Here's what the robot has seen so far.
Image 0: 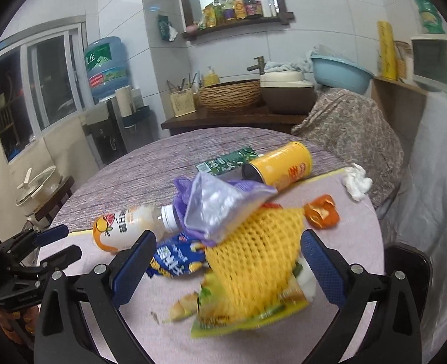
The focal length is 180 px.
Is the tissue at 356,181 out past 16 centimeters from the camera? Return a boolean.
True
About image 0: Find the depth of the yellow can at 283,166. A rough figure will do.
27 centimeters
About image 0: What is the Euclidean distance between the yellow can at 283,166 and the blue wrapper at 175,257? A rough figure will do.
20 centimeters
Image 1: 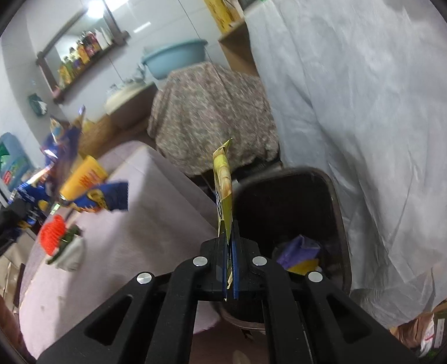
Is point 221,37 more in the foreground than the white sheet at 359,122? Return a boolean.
False
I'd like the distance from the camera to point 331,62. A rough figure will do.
19 centimeters
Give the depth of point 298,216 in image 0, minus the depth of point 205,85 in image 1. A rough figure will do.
-53 centimeters
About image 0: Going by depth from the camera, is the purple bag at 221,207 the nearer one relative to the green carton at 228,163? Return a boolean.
True
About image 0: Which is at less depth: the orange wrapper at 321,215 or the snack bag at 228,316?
The snack bag
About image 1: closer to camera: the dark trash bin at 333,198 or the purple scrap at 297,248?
The dark trash bin
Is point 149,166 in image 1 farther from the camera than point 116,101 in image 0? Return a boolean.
False
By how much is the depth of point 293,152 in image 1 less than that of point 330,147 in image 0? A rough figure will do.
17 centimeters
